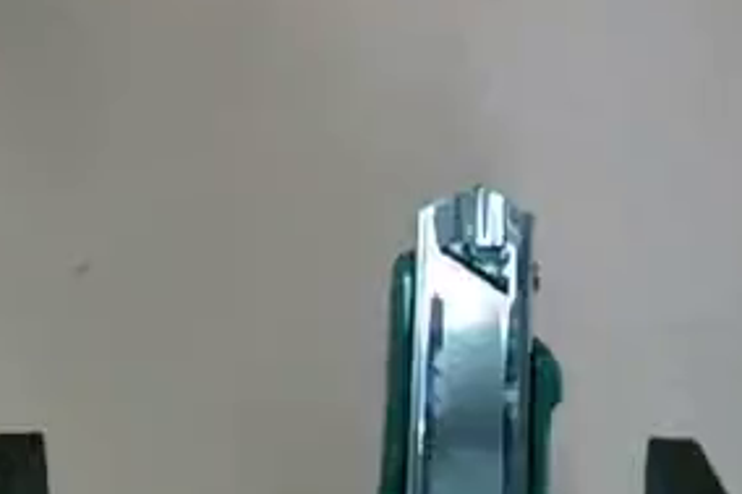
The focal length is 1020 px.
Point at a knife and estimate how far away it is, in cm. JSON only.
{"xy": [468, 422], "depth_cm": 18.7}
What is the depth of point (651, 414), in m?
0.609
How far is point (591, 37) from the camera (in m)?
0.510
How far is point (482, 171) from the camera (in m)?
0.539
